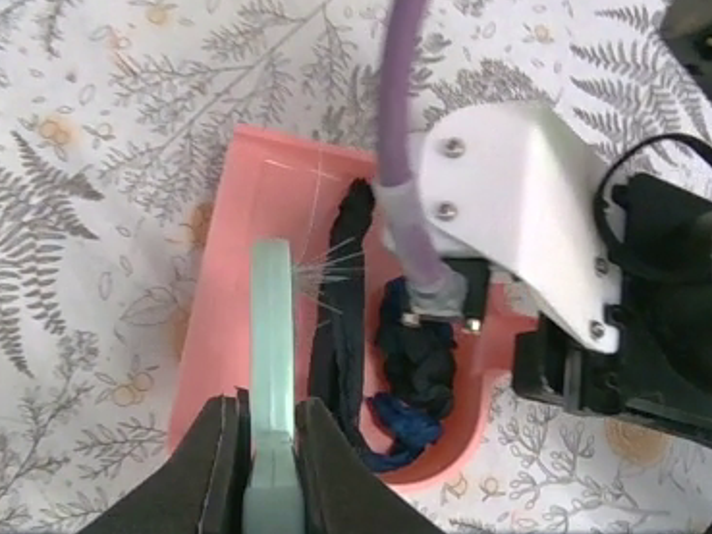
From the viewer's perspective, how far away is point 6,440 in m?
0.333

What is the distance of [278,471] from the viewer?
109 mm

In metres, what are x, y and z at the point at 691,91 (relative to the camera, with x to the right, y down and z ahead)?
(0.191, -0.100, 0.497)

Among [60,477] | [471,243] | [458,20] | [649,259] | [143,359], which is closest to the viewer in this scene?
[471,243]

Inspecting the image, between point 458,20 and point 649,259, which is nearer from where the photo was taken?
point 649,259

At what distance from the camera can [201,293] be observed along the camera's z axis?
35.1 centimetres

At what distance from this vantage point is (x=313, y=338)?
35.9cm

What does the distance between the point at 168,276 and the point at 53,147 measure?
0.079 m

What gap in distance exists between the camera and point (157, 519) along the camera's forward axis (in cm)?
8.5

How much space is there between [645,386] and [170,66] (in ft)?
0.855

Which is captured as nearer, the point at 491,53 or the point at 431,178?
the point at 431,178

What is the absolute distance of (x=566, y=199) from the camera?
243 millimetres

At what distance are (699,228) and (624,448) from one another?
0.206 meters

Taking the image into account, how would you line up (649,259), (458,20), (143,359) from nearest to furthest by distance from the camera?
(649,259) → (143,359) → (458,20)

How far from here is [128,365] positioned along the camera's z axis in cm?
35.7

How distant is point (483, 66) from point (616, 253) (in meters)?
0.223

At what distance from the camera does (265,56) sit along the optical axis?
413 mm

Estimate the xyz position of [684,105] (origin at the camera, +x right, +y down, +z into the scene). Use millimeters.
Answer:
(185, -92, 493)

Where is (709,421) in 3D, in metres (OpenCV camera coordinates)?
(0.109, 0.048, 0.265)

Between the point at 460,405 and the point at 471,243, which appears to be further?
the point at 460,405

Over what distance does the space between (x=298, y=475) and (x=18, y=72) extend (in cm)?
32.0

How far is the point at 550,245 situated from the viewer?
9.28 inches

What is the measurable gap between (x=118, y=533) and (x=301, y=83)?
1.168 ft
